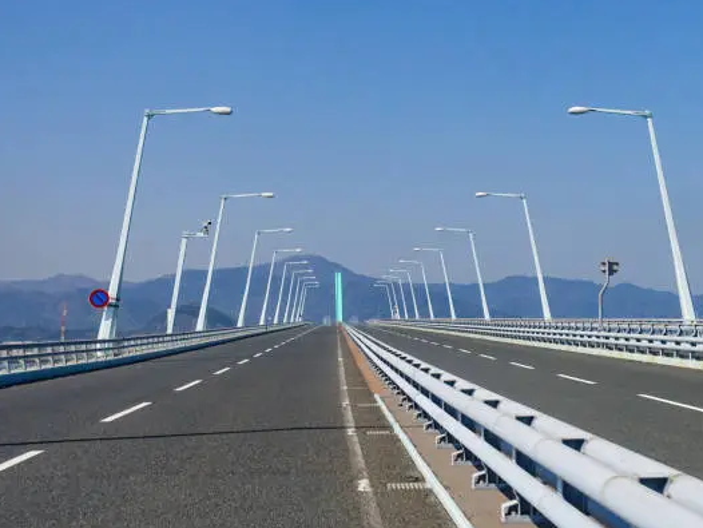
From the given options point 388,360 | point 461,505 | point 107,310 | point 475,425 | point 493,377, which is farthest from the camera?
point 107,310

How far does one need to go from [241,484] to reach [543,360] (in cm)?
2229

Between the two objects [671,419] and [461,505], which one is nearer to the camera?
[461,505]

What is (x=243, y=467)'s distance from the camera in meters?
8.37

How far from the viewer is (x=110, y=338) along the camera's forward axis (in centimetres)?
2863

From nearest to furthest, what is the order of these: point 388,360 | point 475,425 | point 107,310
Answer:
1. point 475,425
2. point 388,360
3. point 107,310

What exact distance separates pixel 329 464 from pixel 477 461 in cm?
164

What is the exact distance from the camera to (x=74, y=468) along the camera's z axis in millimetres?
8337

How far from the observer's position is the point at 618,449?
15.0 feet

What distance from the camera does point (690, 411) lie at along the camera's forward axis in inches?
504

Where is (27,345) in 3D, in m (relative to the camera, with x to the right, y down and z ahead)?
(-8.11, 2.04, 22.19)

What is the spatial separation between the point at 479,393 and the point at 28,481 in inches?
160

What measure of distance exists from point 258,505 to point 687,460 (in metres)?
4.18

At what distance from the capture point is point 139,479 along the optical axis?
7738mm

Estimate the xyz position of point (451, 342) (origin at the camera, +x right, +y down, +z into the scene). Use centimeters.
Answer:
(519, 411, 4594)

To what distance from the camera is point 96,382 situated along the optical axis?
2093 centimetres

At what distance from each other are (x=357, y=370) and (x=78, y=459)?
15.4 m

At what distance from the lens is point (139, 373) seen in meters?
24.4

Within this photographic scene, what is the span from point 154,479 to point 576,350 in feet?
96.8

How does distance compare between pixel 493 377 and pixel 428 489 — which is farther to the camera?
pixel 493 377

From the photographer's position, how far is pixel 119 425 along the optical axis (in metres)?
11.8

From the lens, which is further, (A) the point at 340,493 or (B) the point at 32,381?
(B) the point at 32,381

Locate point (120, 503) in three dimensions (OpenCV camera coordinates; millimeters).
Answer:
(-1747, 1814, 6721)
